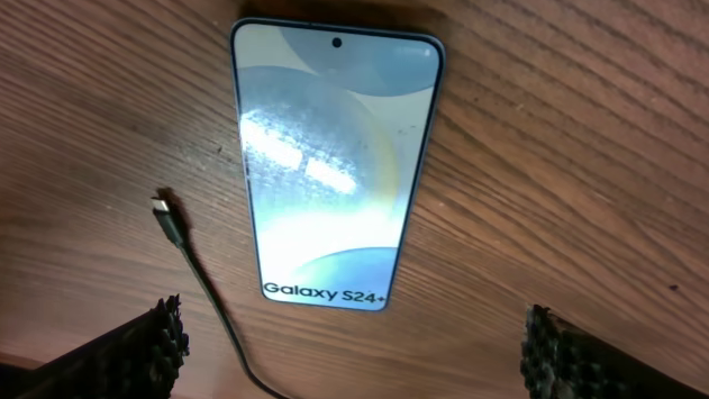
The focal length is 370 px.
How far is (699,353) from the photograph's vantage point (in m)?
0.247

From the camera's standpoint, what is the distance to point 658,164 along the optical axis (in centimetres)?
15.7

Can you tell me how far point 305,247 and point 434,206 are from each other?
68 millimetres

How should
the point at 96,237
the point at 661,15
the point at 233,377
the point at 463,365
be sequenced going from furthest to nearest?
1. the point at 233,377
2. the point at 463,365
3. the point at 96,237
4. the point at 661,15

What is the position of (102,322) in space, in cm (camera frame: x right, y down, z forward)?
(-18.0, 8.8, 26.0)

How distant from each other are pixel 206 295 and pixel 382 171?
0.150 m

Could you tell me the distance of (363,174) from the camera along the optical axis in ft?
0.515

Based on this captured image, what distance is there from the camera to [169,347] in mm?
93

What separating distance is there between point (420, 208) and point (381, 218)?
0.021 m

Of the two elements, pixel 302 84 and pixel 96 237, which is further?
pixel 96 237

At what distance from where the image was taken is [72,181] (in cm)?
18.0

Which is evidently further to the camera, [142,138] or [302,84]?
[142,138]

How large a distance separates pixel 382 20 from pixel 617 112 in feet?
0.328

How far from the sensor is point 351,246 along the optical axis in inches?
7.26

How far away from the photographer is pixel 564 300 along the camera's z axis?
0.219m

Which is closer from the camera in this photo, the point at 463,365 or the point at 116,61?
the point at 116,61

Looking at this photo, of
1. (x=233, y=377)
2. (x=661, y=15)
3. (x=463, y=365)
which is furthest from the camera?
(x=233, y=377)

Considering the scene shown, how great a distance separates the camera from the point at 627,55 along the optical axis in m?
0.130

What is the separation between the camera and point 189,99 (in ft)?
0.489

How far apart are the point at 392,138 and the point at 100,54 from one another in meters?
0.117

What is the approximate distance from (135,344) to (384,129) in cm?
10.6

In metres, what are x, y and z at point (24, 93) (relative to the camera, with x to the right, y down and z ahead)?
(-0.137, -0.044, 0.152)

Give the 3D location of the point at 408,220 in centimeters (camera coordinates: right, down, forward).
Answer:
(2.7, 1.1, 18.4)
